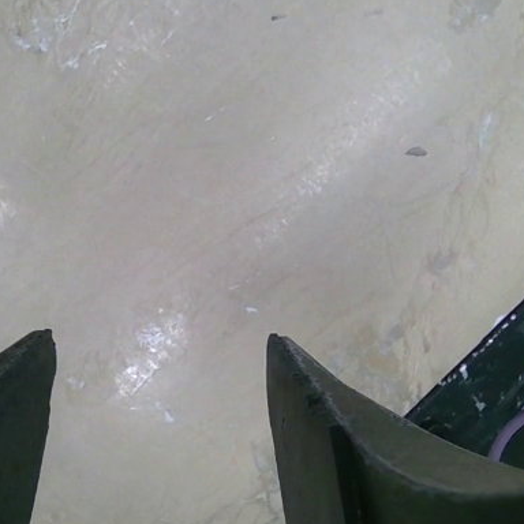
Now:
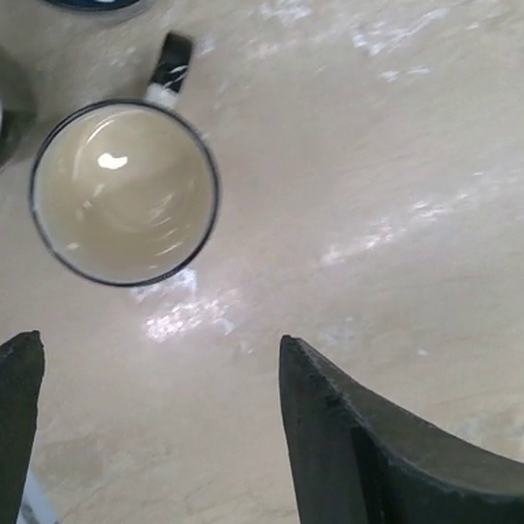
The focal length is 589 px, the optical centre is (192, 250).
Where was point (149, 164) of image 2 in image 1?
out of view
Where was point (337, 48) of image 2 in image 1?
[7, 59]
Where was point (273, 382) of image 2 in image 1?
[122, 404]
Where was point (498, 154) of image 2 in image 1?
[219, 91]
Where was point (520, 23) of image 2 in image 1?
out of view
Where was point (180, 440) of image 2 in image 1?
[62, 500]
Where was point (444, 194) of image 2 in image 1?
[187, 151]
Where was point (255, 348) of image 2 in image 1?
[85, 379]
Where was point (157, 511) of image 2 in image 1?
out of view
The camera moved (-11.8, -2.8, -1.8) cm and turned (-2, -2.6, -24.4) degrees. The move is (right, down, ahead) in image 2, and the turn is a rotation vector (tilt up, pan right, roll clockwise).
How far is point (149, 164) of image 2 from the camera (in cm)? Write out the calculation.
Same point in image 1: out of view, so can't triangulate
Estimated depth ≈ 34.3 cm
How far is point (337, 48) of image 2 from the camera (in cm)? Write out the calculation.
Same point in image 1: (7, 59)
Lens distortion: small
Corrected for the turn = (7, 59) rotated by (2, 2.6, 24.4) degrees = (132, -16)
Shift in x = 132 - 337 = -205 px
Pixels from centre = 132 - 192 = -60 px
Depth = (focal length * move right - pixels from centre * move ahead) / shift = (589 * (-11.8) - (-60) * (-1.8)) / (-205) = (-6950.2 - 108) / (-205) = -7058.2 / (-205) = 34.4 cm
